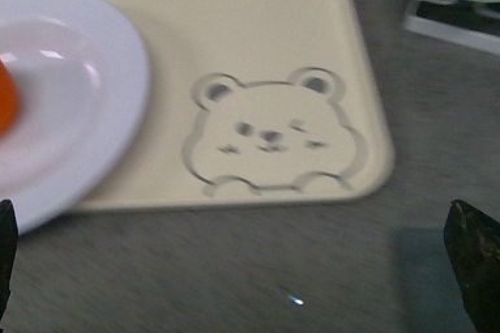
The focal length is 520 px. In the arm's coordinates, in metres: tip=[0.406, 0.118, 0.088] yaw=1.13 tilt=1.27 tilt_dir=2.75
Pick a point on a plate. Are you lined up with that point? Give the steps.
Plate: at (69, 48)
Going straight down, the gripper lands: below the image
Error right in the image ≈ -0.125 m
Error up in the image ≈ 0.267 m
Image right, in the arm's axes = (cos(yaw), sin(yaw)) = (cos(1.13), sin(1.13)) = (0.427, 0.904)
Image up, in the arm's axes = (-sin(yaw), cos(yaw)) = (-0.904, 0.427)
Move = error right × image right + error up × image up = -0.125 × (0.427, 0.904) + 0.267 × (-0.904, 0.427) = (-0.295, 0.001) m
Goal = tip + move = (0.406, 0.118) + (-0.295, 0.001) = (0.111, 0.119) m
Distance to move = √((-0.295)² + 0.001²) = 0.295 m
Lined up (within 0.02 m)? 0.295 ≥ 0.02, so no
